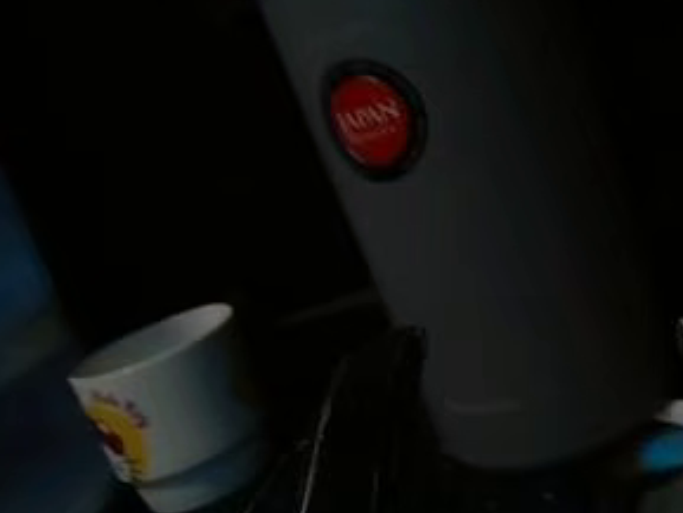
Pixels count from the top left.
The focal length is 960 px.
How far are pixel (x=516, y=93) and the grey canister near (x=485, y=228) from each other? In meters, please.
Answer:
They're about 0.053 m apart.
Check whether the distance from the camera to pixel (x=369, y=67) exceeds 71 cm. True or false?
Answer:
False
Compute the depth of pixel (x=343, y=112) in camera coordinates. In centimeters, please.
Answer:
That's 37.4 cm.
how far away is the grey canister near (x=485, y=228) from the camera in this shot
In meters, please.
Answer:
Maybe 0.362 m.
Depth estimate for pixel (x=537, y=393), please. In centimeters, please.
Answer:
Somewhere near 38.2 cm.
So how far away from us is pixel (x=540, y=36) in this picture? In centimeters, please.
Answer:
It's about 36.2 cm away.
